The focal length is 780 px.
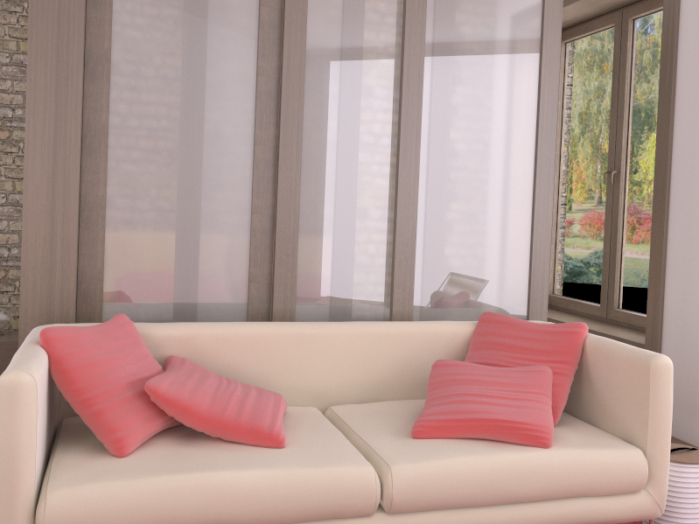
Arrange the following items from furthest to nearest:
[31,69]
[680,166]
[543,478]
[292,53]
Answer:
[680,166], [292,53], [31,69], [543,478]

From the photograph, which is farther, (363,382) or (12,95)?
(12,95)

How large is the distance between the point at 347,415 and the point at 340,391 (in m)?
0.21

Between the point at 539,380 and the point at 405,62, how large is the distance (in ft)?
4.94

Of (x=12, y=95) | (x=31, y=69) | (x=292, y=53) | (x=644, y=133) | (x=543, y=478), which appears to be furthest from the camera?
(x=12, y=95)

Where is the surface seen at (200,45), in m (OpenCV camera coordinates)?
(-0.63, -0.92, 3.29)

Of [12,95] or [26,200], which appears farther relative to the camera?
[12,95]

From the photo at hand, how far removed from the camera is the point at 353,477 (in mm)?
2402

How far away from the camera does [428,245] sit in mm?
3551

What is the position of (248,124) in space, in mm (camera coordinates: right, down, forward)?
(-440, -597, 3368)

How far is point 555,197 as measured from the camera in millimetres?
6275

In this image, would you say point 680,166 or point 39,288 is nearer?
point 39,288

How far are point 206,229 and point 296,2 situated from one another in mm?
1055

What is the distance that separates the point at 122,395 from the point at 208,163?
1.17 metres

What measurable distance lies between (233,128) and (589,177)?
134 inches

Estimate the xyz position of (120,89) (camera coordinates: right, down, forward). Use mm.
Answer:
(-943, -711, 3210)

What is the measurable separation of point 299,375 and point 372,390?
0.32m

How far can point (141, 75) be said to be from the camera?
323 centimetres

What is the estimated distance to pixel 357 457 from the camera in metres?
2.51

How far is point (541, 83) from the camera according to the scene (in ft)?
11.9

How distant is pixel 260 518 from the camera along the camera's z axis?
2324 millimetres

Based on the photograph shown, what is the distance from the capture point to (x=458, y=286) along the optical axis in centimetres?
361

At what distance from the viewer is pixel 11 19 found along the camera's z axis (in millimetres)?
5559
